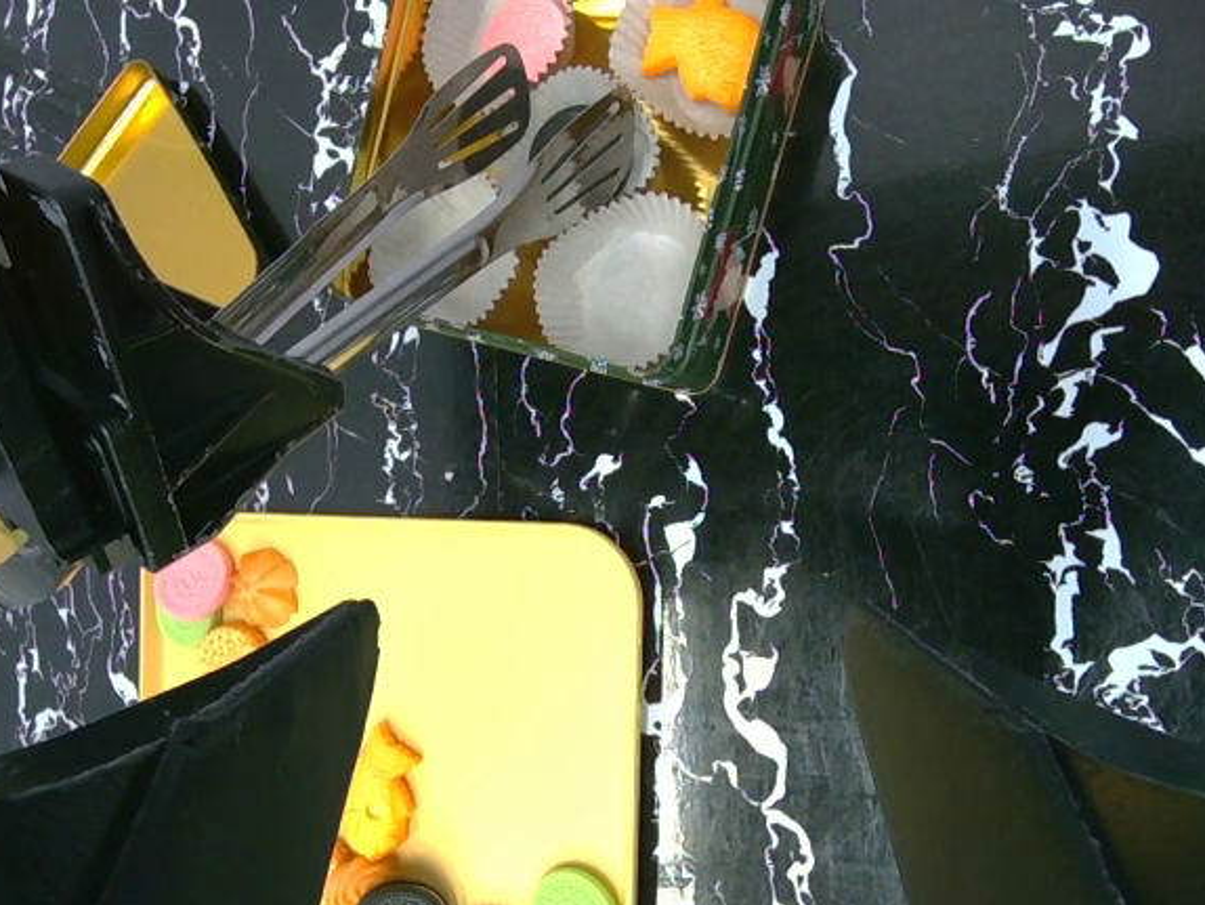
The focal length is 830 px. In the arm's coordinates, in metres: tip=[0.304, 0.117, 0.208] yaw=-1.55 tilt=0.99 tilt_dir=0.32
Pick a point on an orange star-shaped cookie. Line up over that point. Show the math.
Orange star-shaped cookie: at (704, 47)
Spot straight below the gripper: (819, 582)
Gap right in the picture ≈ -0.032 m
Gap up in the picture ≈ 0.210 m
Picture right, in the arm's axes = (cos(yaw), sin(yaw)) = (cos(-1.55), sin(-1.55)) = (0.021, -1.000)
Picture up, in the arm's axes = (-sin(yaw), cos(yaw)) = (1.000, 0.021)
Move = gap right * picture right + gap up * picture up = -0.032 * (0.021, -1.000) + 0.210 * (1.000, 0.021) = (0.209, 0.036) m
Goal = tip + move = (0.304, 0.117) + (0.209, 0.036) = (0.513, 0.153) m
Length of the move = sqrt(0.209^2 + 0.036^2) = 0.212 m
Lined up before the move (within 0.02 m)? 0.212 >= 0.02, so no
